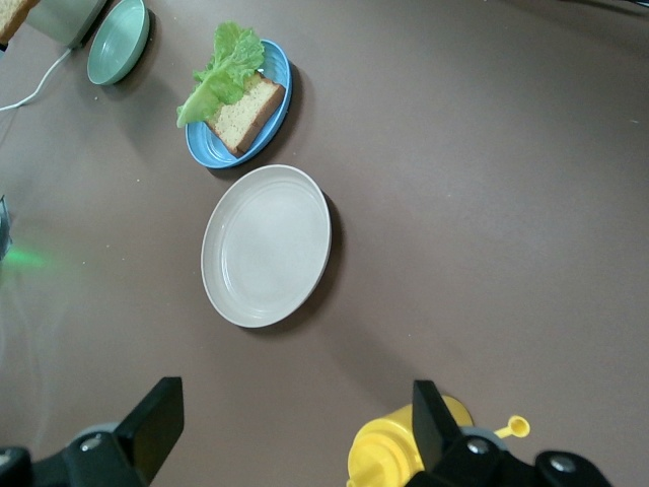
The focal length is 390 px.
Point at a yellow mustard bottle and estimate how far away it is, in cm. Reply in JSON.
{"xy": [390, 450], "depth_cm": 21.6}
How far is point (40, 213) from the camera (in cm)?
87.2
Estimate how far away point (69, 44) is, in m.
0.95
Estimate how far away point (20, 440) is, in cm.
69.2
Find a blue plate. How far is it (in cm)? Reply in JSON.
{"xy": [280, 62], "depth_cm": 53.3}
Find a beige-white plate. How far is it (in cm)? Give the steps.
Location: (265, 247)
Edge pixels: (223, 317), (308, 176)
Span in pixels = sqrt((308 - 223)**2 + (317 - 176)**2) = 165 px
Real span ~ 19.8 cm
Depth = focal length * real span / span in pixels = 390 * 19.8 / 165 = 46.8 cm
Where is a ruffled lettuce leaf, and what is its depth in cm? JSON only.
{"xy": [218, 66], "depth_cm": 55.8}
